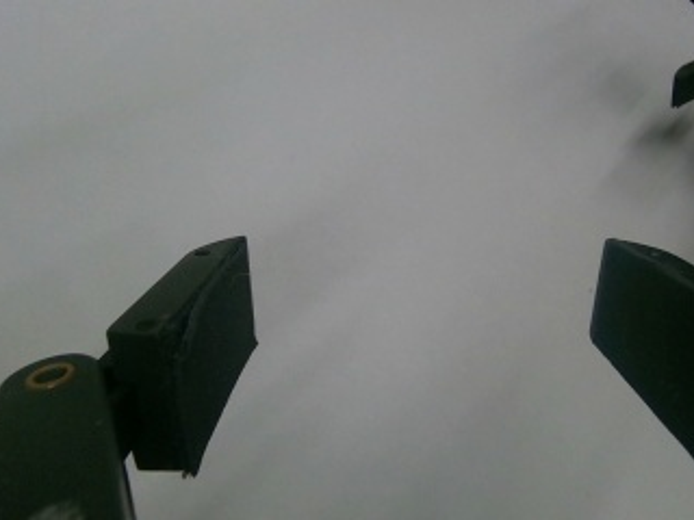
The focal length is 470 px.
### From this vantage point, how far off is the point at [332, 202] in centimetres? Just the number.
21.4

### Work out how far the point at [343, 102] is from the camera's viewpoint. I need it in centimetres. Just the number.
24.1

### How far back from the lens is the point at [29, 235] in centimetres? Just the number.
17.4

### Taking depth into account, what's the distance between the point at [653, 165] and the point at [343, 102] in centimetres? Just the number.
20.9

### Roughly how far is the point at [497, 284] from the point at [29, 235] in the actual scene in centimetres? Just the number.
19.2

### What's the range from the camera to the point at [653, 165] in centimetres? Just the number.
29.3

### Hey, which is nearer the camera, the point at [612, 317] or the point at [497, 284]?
point at [612, 317]

